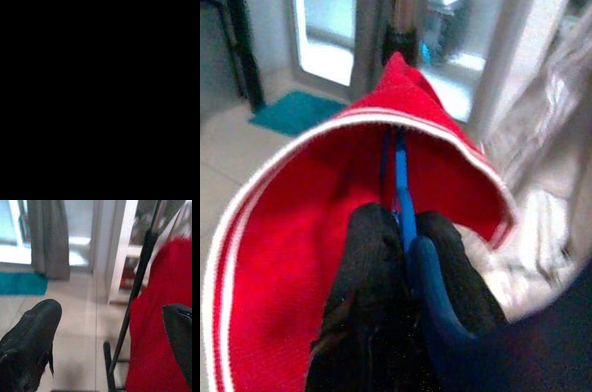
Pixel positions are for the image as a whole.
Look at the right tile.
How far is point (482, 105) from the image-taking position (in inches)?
47.99

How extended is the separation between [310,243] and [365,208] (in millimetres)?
44

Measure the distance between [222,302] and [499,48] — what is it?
1.178 metres

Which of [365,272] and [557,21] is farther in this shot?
[557,21]

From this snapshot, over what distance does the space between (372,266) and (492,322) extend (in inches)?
1.02

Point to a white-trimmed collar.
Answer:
[260, 213]

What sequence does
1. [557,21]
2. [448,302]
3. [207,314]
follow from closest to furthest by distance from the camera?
[448,302] < [207,314] < [557,21]

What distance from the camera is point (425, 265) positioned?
0.218 feet

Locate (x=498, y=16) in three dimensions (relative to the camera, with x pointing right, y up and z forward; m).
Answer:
(0.320, 0.564, 1.045)

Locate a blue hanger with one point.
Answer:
(402, 208)

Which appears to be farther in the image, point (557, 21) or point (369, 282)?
point (557, 21)

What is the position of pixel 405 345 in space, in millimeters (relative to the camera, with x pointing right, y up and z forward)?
(2, -27, 62)

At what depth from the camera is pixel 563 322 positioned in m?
0.055

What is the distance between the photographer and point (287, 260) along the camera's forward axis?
0.112m

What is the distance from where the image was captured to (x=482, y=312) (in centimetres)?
6.5

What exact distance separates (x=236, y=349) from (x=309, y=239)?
4.3 centimetres

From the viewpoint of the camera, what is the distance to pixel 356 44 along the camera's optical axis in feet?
3.595

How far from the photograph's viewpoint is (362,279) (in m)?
0.064

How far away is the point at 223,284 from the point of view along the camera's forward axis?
9.5 centimetres
